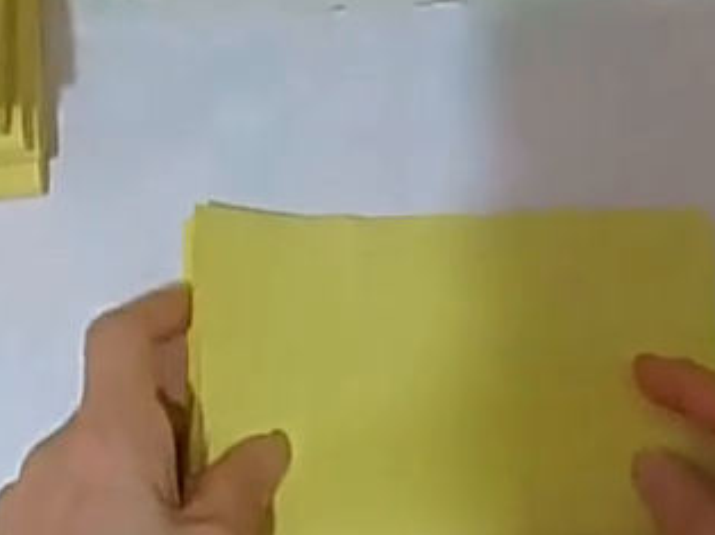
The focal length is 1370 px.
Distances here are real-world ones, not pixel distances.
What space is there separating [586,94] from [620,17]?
29mm

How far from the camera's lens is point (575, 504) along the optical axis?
0.40 meters

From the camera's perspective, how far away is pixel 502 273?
424mm

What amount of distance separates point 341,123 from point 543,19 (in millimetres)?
74

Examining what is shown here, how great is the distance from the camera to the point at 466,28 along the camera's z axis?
0.45 metres

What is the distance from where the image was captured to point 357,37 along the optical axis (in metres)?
0.45

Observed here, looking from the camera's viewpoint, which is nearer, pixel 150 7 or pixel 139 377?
pixel 139 377

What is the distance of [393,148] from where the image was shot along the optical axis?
0.44 meters

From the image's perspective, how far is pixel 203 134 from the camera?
440 mm

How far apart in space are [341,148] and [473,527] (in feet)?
0.41

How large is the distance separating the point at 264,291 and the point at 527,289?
0.264ft

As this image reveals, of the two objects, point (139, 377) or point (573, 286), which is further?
point (573, 286)

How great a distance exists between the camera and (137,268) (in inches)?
16.95

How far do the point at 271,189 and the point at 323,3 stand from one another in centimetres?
6.4

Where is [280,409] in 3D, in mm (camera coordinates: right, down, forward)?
(-23, 42, 405)

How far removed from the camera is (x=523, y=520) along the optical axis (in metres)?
0.40

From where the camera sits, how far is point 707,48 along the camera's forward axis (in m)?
0.45

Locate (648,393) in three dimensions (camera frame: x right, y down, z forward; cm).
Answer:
(8.4, 3.7, 40.6)

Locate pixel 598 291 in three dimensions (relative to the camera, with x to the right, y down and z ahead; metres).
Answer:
(0.073, 0.007, 0.421)

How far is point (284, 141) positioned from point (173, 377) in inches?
3.52

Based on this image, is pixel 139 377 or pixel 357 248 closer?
pixel 139 377
